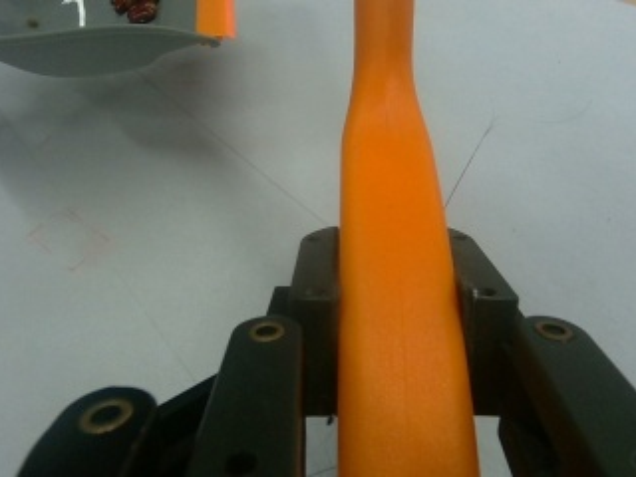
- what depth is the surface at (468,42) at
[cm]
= 30.2
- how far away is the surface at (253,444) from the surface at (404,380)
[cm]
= 3.2
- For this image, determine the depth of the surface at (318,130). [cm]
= 26.5
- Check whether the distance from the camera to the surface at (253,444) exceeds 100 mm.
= no
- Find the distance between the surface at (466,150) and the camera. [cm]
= 23.9
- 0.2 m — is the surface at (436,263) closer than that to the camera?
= yes
